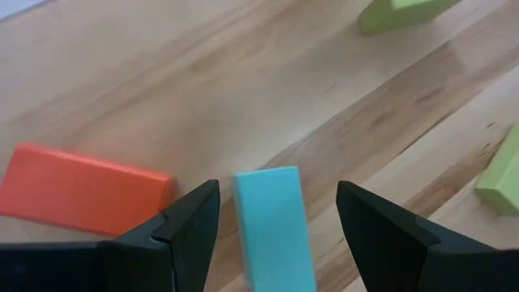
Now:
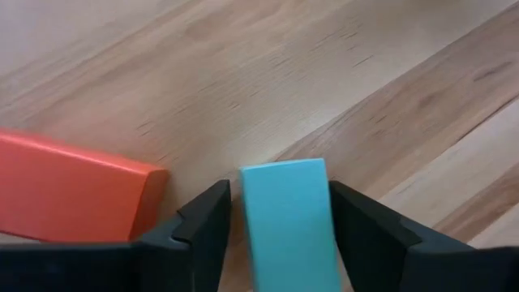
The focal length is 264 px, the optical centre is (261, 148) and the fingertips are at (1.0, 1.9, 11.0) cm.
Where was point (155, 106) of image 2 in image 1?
[166, 126]
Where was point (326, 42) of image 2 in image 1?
[301, 74]
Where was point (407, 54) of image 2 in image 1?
[363, 83]
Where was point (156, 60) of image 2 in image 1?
[166, 90]
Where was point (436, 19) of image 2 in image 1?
[385, 55]
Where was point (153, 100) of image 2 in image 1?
[165, 121]
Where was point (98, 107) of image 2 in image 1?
[120, 128]
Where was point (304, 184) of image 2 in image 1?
[283, 187]
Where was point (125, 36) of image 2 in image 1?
[141, 72]
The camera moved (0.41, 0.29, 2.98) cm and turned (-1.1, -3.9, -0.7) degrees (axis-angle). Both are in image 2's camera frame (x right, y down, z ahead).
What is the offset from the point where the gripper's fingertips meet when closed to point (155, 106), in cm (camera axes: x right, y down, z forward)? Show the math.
Match in image 1: (166, 126)
Lens distortion: small
Without the rotation = (166, 126) rotated by (1.1, 3.9, 0.7) degrees = (186, 120)
Disparity in x = 186 − 155 = 31 px
Pixels from centre = 186 − 261 = -75 px
Depth = (focal length × move right − pixels from centre × move ahead) / disparity = (264 × 0.41 − (-75) × 2.98) / 31 = (108.24 − (-223.5)) / 31 = 331.74 / 31 = 10.7 cm
Right of the camera = (x − centre x) × depth / focal length = (155 − 261) × 10.7 / 264 = -4.3 cm
Down from the camera = (y − centre y) × depth / focal length = (106 − 148) × 10.7 / 264 = -1.7 cm
From the fingertips = (right, down, depth) − fingertips = (-4.3, -1.7, 10.7) − (1.0, 1.9, 11.0) = (-5.3, -3.6, -0.3) cm
Is that point where the fingertips would close? no
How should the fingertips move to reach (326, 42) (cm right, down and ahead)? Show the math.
Match in image 1: (301, 74)
Lens distortion: small
Without the rotation = (301, 74) rotated by (1.1, 3.9, 0.7) degrees = (321, 68)
Disparity in y = 68 − 42 = 26 px
Pixels from centre = 68 − 148 = -80 px
Depth = (focal length × move down − pixels from centre × move ahead) / disparity = (264 × 0.29 − (-80) × 2.98) / 26 = (76.56 − (-238.4)) / 26 = 314.96 / 26 = 12.1 cm
Right of the camera = (x − centre x) × depth / focal length = (326 − 261) × 12.1 / 264 = 3.0 cm
Down from the camera = (y − centre y) × depth / focal length = (42 − 148) × 12.1 / 264 = -4.9 cm
From the fingertips = (right, down, depth) − fingertips = (3.0, -4.9, 12.1) − (1.0, 1.9, 11.0) = (2.0, -6.8, 1.1) cm
Is that point where the fingertips would close? no
